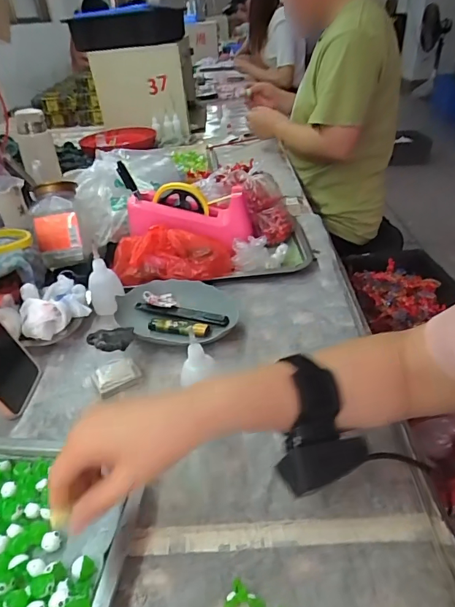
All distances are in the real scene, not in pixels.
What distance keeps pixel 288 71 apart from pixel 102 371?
1816 millimetres

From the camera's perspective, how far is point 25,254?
58.9cm

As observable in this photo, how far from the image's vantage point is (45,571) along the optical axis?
31.9 cm

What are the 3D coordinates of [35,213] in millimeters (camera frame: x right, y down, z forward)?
(-297, -139, 660)

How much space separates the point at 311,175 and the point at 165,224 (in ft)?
1.900

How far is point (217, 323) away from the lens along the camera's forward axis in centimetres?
54.4

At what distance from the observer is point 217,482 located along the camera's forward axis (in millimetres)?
377

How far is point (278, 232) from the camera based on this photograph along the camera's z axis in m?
0.703

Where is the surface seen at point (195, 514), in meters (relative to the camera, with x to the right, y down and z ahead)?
(-0.027, 0.176, 0.357)

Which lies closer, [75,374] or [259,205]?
[75,374]

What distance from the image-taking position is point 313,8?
3.250 ft

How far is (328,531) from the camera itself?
0.335 meters

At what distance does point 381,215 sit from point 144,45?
2.762ft

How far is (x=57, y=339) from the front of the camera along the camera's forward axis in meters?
0.536

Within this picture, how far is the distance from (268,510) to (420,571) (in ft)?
0.383

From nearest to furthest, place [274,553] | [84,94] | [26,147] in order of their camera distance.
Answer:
[274,553]
[26,147]
[84,94]

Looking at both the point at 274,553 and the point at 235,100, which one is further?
the point at 235,100

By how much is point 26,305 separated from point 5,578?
0.306 meters

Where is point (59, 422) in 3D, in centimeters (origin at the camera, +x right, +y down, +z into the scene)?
(-17.6, 12.4, 44.7)

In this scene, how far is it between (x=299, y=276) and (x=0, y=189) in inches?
18.84

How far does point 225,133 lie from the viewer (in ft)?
4.270

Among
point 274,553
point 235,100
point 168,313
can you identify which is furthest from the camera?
point 235,100

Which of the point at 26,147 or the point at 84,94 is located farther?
the point at 84,94
